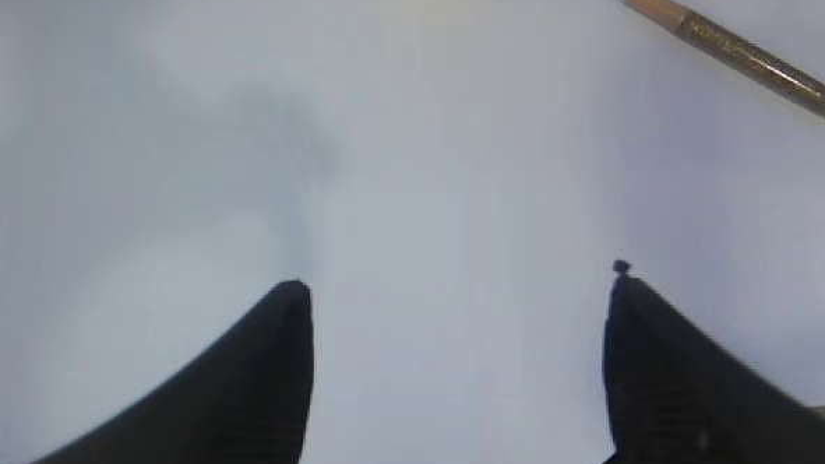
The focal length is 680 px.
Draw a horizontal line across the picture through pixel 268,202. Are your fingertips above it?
No.

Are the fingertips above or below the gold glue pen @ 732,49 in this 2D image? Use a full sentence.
The fingertips appear below the gold glue pen @ 732,49 in the 2D image.

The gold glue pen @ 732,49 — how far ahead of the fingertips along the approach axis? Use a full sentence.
The remaining forward travel before the fingers are even with the gold glue pen @ 732,49 is 0.258 meters.

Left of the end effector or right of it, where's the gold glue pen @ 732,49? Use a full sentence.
Relative to the gripper, the gold glue pen @ 732,49 is on the right.

